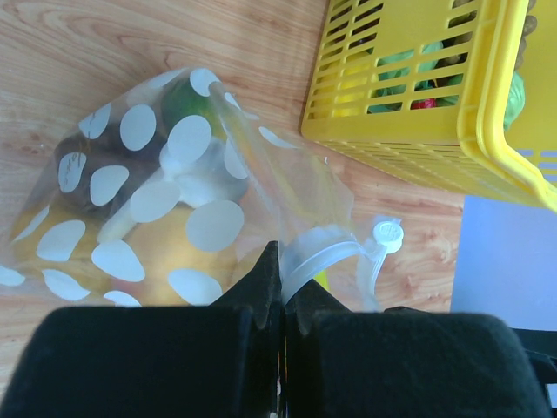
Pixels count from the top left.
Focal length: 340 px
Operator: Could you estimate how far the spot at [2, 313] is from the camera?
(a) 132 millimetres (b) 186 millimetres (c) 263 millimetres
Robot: c
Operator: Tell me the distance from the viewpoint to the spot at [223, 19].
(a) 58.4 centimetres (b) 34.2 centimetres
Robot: b
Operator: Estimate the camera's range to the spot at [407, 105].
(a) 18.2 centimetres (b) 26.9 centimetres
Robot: b
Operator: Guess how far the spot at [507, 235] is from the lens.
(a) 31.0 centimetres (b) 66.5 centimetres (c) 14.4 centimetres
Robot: b
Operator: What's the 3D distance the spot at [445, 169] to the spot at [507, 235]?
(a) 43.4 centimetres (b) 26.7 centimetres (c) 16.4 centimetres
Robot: a
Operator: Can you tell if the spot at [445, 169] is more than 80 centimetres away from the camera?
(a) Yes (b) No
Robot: b
